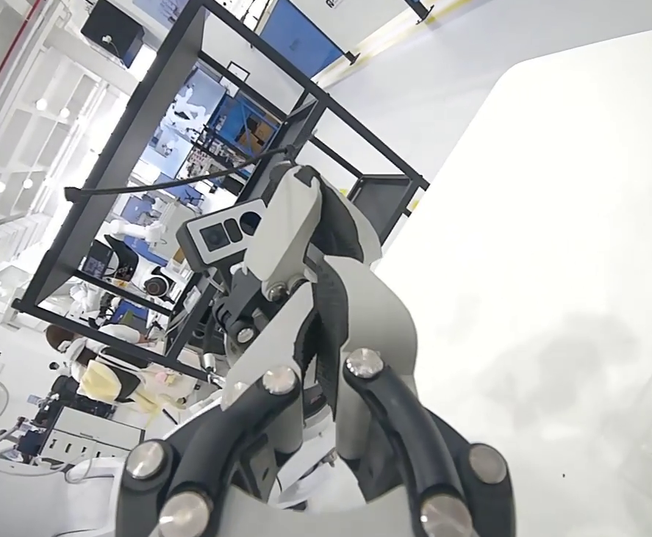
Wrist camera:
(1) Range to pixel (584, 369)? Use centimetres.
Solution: 27.8 cm.
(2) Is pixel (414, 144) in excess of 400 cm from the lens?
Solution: Nope.
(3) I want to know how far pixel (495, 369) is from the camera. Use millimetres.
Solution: 341 mm.
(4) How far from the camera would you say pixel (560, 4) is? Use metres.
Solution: 1.372 m.
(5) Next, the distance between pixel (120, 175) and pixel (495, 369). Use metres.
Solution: 0.920 m.
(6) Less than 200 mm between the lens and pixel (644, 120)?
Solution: Nope.
